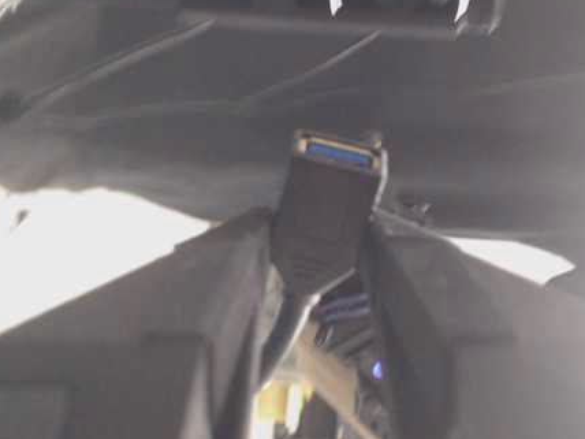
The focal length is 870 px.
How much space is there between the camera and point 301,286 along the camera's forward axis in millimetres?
163

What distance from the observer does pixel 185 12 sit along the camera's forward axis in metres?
0.405

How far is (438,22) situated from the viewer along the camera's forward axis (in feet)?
1.289

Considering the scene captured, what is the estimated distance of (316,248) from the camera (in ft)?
0.523

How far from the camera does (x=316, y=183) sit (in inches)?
6.08

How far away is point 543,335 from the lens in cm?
8.8

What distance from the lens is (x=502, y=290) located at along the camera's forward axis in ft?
0.328
